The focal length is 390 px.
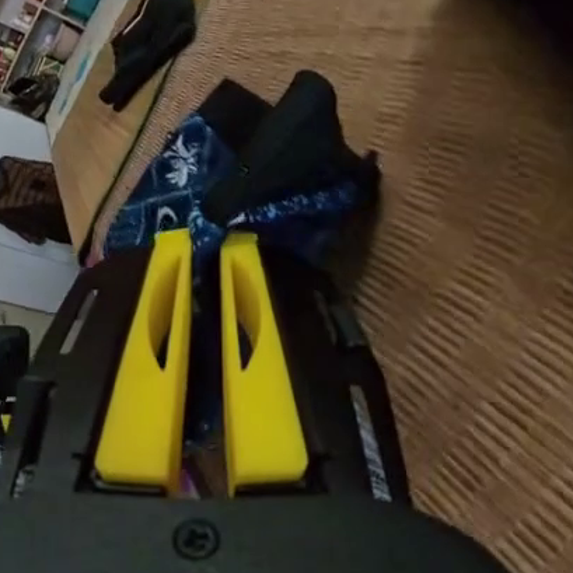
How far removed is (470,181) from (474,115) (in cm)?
5.1

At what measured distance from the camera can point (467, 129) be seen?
0.854 feet

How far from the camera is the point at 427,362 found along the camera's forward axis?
0.255 m

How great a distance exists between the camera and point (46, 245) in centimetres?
244.0

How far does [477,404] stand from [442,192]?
0.141 metres

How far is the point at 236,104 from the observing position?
1.397ft

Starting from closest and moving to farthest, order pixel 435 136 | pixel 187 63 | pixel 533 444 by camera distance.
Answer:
pixel 533 444 → pixel 435 136 → pixel 187 63

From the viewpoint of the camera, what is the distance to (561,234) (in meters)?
0.210

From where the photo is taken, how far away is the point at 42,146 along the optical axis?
2.078 meters

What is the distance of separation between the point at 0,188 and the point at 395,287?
2644mm

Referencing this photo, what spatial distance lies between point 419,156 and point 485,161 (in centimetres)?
5.3

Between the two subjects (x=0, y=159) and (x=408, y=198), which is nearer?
(x=408, y=198)

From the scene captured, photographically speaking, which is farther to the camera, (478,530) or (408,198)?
(408,198)

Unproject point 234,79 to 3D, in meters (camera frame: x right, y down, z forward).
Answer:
(-0.064, -0.282, 0.493)

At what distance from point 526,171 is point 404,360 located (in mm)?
146

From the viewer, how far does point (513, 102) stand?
237mm

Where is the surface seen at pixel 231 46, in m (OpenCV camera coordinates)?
(-0.071, -0.357, 0.523)

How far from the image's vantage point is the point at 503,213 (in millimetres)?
237

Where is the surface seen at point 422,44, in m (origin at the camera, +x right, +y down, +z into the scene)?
(0.125, -0.199, 0.294)

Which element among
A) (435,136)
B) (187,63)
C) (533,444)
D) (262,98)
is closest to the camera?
(533,444)

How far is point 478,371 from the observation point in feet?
0.757

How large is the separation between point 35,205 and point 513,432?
273.7 cm

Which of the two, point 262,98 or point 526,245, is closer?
point 526,245
